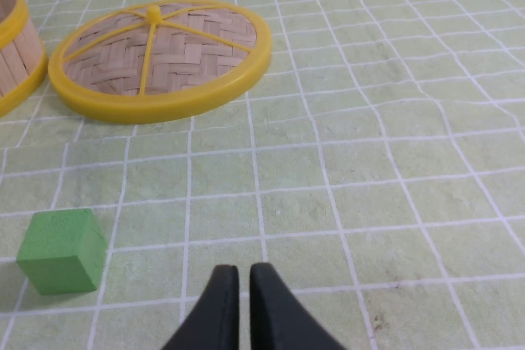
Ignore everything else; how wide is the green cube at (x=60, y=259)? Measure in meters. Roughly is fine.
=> Something like 0.05 m.
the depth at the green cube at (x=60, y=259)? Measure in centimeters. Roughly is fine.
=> That's 24 cm.
